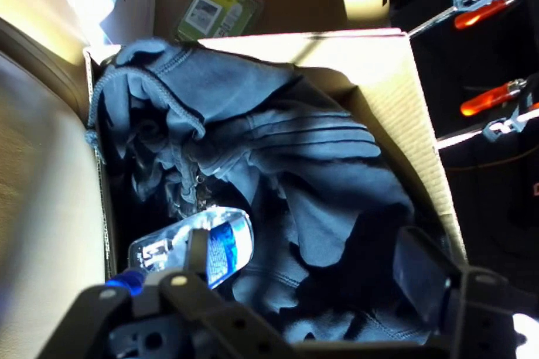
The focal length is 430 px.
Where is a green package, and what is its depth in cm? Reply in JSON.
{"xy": [219, 18], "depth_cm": 62.0}
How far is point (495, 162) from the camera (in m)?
1.411
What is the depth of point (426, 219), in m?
0.419
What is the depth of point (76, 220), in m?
0.373
